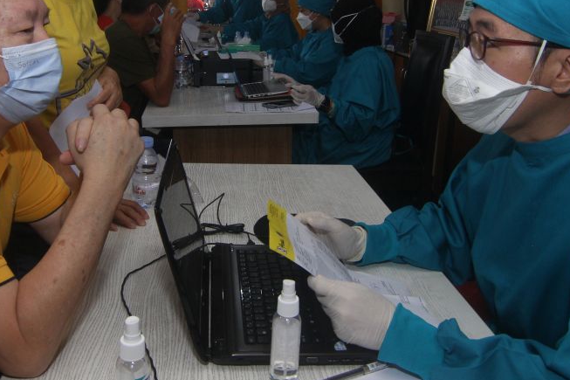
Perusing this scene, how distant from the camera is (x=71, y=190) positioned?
1.44 metres

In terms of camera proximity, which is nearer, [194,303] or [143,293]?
[194,303]

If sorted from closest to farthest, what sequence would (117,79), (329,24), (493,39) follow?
(493,39)
(117,79)
(329,24)

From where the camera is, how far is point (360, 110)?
9.34 ft

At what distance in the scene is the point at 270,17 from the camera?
5.74m

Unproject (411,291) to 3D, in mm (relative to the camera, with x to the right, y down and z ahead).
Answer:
(247, 196, 1202)

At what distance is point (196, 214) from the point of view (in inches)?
53.5

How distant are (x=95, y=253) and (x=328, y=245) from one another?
0.49 metres

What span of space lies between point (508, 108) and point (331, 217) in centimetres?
40

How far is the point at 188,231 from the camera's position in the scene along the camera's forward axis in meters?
1.14

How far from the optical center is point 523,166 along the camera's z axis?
1.12m

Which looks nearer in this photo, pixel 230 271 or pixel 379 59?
pixel 230 271

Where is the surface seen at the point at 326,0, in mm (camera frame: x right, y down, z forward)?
(275, -1277, 3930)

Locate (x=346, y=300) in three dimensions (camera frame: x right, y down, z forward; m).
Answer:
(0.09, 0.17, 0.94)

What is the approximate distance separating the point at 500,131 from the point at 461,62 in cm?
15

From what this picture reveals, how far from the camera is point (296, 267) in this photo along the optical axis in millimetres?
1184

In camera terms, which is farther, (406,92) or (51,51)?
(406,92)

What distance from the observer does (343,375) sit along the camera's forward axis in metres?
0.92

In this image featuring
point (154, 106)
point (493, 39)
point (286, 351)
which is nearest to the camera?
point (286, 351)

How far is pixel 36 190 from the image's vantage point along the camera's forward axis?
4.30ft

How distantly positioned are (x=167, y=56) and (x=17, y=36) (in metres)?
1.78

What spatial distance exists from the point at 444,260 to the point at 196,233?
0.54 metres

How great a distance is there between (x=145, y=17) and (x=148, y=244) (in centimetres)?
206
